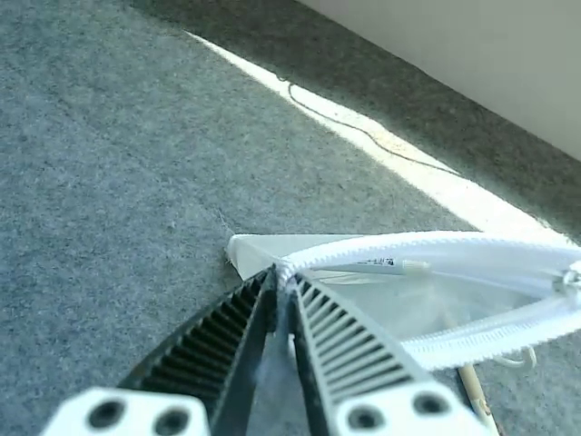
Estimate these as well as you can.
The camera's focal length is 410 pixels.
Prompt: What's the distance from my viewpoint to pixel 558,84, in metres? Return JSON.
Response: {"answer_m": 0.41}

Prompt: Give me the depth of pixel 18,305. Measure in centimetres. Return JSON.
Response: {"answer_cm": 27}

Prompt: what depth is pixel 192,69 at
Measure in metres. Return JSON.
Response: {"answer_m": 0.41}

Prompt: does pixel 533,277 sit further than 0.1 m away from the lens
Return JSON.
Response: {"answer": true}

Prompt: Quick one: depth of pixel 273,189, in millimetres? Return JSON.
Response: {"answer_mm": 357}

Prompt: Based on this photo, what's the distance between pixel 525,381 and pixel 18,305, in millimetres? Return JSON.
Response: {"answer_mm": 366}

